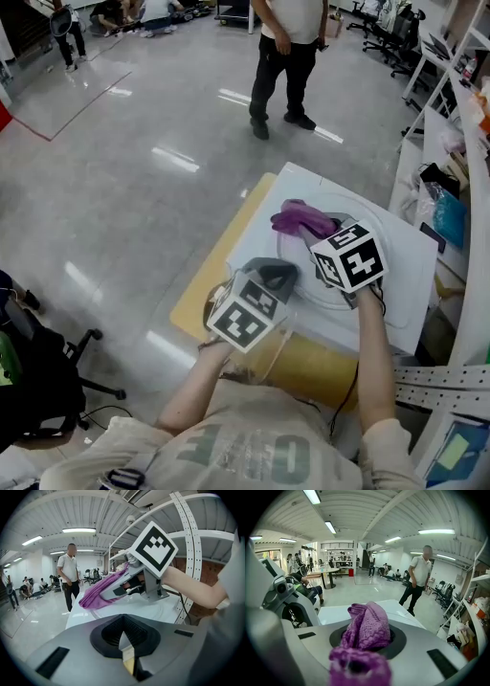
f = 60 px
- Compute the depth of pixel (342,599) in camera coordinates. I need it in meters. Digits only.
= 1.76
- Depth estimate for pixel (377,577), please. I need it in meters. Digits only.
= 4.46
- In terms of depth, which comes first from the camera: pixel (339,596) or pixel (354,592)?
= pixel (339,596)
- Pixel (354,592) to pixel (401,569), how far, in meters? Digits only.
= 4.54
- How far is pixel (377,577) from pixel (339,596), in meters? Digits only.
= 3.32
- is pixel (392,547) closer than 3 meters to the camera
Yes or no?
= No.
